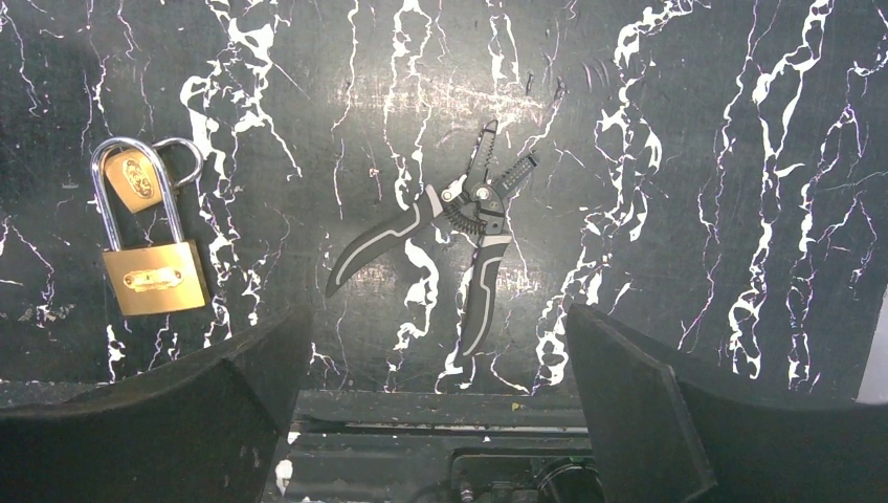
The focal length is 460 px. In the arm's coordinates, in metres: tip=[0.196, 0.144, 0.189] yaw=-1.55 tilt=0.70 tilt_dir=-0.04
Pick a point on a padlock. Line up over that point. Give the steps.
Padlock: pixel (155, 272)
Going straight down, the gripper lands at: (425, 239)
Gap right in the image ≈ -0.176 m
Gap up in the image ≈ -0.016 m
Image right, in the arm's axes = (cos(yaw), sin(yaw)) = (cos(-1.55), sin(-1.55)) = (0.021, -1.000)
Image up, in the arm's axes = (-sin(yaw), cos(yaw)) = (1.000, 0.021)
Move = gap right × image right + gap up × image up = -0.176 × (0.021, -1.000) + (-0.016) × (1.000, 0.021) = (-0.020, 0.176) m
New position = tip + move = (0.196, 0.144) + (-0.020, 0.176) = (0.176, 0.320) m
Distance to move = √((-0.020)² + 0.176²) = 0.177 m
Lined up already (within 0.02 m)? 0.177 ≥ 0.02, so no
